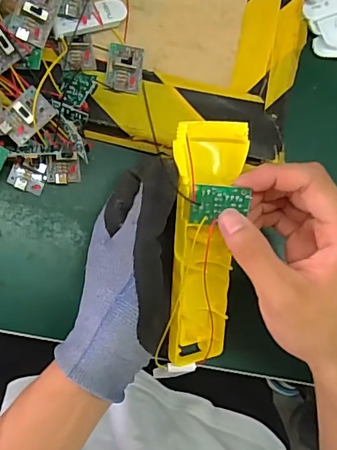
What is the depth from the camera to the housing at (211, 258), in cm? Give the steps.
Edge pixels: (208, 121), (202, 361)
True span parallel to the image plane ≈ 15.6 cm
Apparent span = √((208 − 202)² + (361 − 121)²) = 240 px
Focal length ≈ 460 px
Distance = focal length × true span ÷ apparent span = 460 × 15.6 ÷ 240 = 29.9 cm
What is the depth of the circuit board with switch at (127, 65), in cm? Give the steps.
Edge pixels: (126, 44), (121, 92)
True span parallel to the image plane ≈ 3.4 cm
Apparent span = √((126 − 121)² + (92 − 44)²) = 48 px
Distance = focal length × true span ÷ apparent span = 460 × 3.4 ÷ 48 = 32.6 cm
